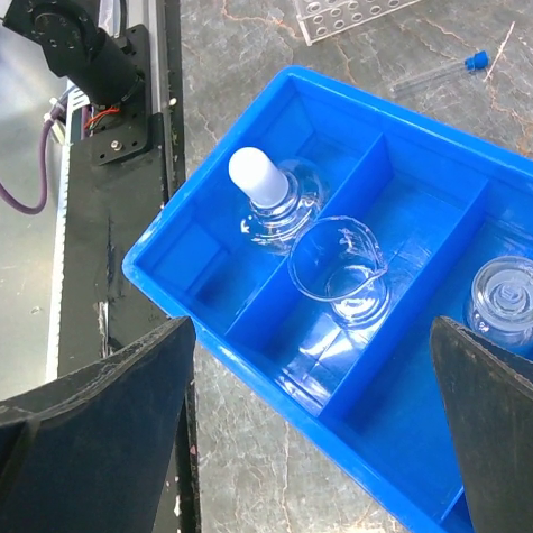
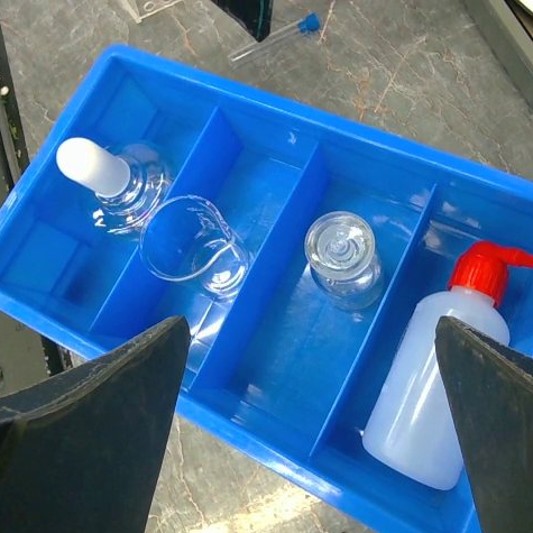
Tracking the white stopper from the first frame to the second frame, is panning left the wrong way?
No
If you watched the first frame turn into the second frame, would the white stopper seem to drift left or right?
Left
